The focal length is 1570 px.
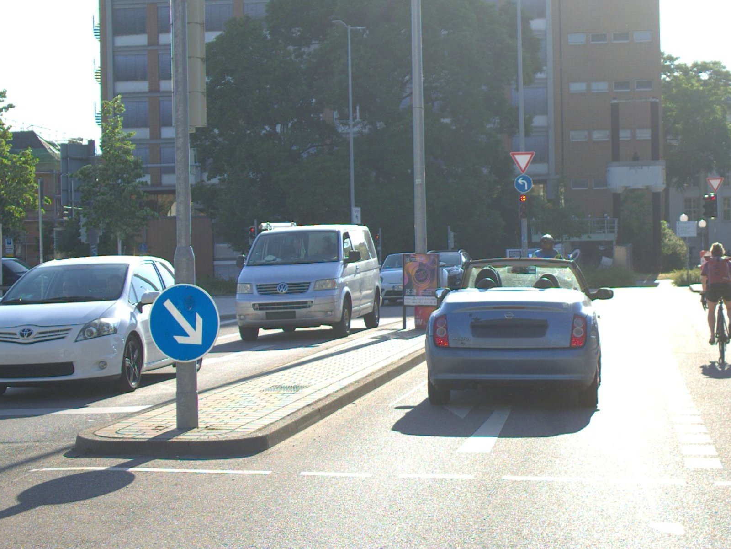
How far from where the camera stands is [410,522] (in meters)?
8.82

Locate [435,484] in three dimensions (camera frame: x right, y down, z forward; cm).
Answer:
(46, 136, 1023)

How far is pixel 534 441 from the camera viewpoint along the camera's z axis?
488 inches

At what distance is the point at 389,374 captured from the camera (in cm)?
1732

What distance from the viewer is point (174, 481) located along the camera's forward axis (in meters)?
10.2

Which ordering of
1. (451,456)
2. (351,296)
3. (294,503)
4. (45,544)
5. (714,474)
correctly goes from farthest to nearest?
(351,296) → (451,456) → (714,474) → (294,503) → (45,544)

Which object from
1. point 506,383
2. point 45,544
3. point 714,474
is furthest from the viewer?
point 506,383

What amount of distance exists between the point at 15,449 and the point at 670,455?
5100 mm

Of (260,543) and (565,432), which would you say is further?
(565,432)

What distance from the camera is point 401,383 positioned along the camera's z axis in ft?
57.8

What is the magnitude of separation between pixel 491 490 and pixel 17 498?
9.77ft

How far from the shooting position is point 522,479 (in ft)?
34.2

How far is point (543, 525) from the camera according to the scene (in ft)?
28.5

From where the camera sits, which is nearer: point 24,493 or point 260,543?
point 260,543

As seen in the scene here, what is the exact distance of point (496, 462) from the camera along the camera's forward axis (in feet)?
36.6

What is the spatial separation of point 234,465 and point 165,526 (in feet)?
7.92

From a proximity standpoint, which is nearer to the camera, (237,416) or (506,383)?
(237,416)

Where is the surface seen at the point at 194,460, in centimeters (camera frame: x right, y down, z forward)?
(-126, 136, 1160)

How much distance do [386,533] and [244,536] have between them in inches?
30.2

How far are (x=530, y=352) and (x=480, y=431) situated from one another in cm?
129

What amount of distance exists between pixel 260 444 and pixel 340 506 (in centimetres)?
228

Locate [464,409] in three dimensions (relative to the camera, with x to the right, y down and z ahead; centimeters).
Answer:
(94, 127, 1483)

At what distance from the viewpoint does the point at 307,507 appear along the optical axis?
30.8 feet
